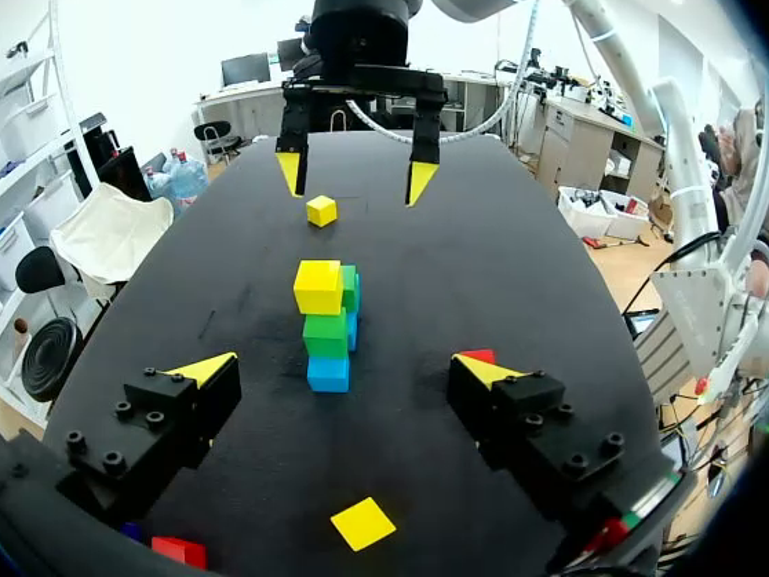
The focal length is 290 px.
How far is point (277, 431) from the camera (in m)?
0.20
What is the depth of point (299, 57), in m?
2.43
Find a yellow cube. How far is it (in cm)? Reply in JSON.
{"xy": [319, 277], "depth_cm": 21.0}
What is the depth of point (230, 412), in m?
0.09
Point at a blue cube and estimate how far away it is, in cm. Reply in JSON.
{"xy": [327, 373], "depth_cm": 21.0}
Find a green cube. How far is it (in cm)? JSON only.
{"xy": [324, 332], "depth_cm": 20.7}
